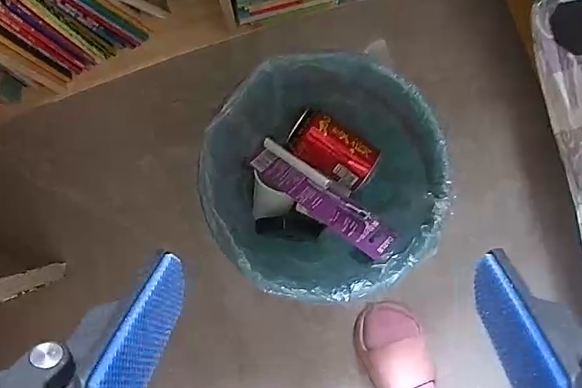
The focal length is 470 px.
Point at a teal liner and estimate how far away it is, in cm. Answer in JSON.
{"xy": [404, 134], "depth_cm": 52.1}
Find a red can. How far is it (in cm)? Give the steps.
Location: (333, 143)
Endpoints: (318, 171), (346, 129)
Apparent size = √((346 − 318)² + (171 − 129)²) = 50 px
Actual size ≈ 6.3 cm
Depth = focal length × actual size ÷ apparent size = 470 × 6.3 ÷ 50 = 59.2 cm
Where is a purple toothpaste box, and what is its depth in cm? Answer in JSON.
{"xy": [328, 203], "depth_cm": 54.8}
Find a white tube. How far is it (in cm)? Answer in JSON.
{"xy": [297, 164], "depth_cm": 59.0}
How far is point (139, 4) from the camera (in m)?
0.634
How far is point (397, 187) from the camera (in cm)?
54.1
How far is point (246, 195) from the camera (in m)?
0.602
